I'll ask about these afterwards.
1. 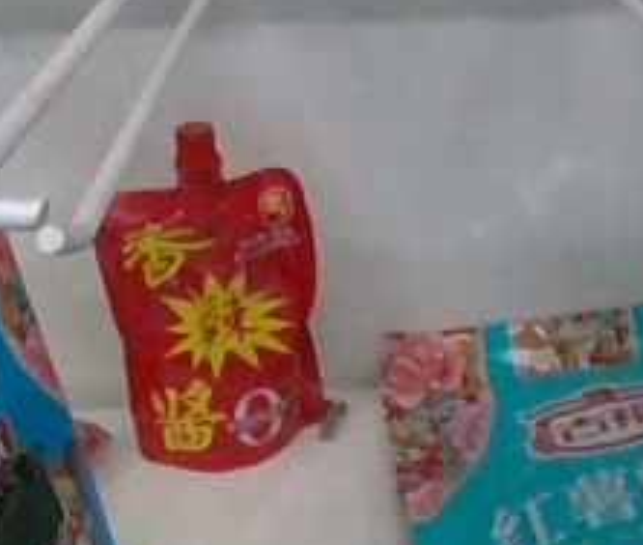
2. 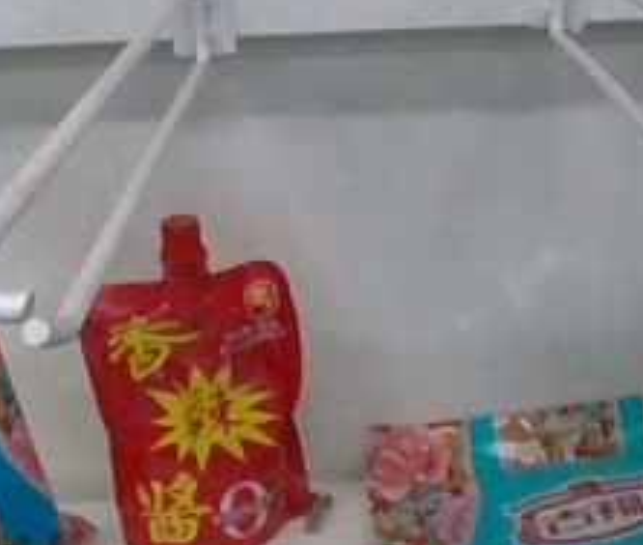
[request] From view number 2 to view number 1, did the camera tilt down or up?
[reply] down
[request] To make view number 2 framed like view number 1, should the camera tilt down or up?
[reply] down
